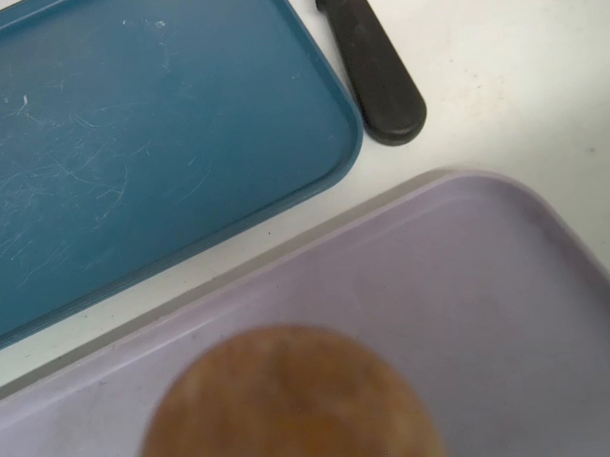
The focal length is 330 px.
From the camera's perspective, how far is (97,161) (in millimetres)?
197

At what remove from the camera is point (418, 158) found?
0.186 m

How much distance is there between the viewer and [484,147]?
0.186m

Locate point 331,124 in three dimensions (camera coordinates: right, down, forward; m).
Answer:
(0.015, -0.057, 0.194)

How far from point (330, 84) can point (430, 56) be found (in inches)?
2.65

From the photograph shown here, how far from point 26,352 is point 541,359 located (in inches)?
9.53

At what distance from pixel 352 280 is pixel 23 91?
0.882ft

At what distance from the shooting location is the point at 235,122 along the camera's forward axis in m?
0.199

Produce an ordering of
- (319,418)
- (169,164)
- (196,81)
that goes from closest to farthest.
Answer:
(319,418)
(169,164)
(196,81)

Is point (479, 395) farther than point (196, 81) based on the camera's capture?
No

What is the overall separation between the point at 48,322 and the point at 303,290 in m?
0.136

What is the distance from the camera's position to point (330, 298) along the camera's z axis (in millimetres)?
162

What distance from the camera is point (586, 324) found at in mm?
153

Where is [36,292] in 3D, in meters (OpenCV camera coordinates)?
(-0.149, 0.033, 0.171)

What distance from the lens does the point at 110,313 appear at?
0.166 meters

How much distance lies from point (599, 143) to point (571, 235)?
5.7 cm

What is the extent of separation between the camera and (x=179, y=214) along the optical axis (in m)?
0.181

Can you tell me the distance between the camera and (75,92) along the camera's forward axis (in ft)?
0.715

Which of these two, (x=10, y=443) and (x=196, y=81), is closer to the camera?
(x=10, y=443)

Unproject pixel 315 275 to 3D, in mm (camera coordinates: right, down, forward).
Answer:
(4, 21, 166)

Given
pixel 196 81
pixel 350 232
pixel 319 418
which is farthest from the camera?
pixel 196 81

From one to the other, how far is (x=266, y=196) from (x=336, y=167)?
4.2cm

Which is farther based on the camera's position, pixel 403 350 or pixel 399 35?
pixel 399 35
